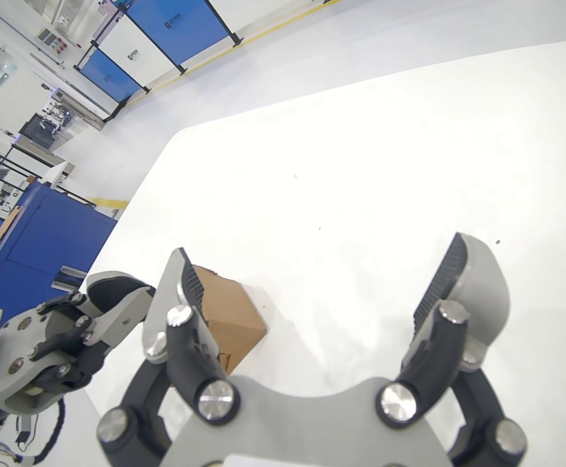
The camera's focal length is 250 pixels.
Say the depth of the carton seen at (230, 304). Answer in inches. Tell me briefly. The carton seen at (230, 304) is at a depth of 9.7 inches.
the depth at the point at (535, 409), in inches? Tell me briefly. Seen from the camera, the point at (535, 409) lies at a depth of 5.2 inches.
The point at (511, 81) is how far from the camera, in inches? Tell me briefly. The range from the camera to the point at (511, 81) is 9.4 inches.
